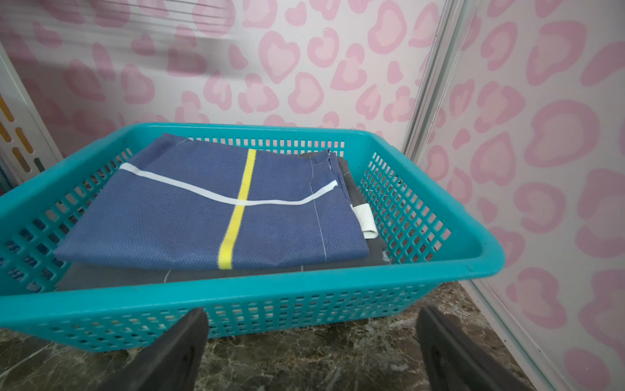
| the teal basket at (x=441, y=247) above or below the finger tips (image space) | above |
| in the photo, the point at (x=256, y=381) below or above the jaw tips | below |
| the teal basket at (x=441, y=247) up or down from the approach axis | down |
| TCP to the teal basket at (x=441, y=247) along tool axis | 95 mm |
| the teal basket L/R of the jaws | right |
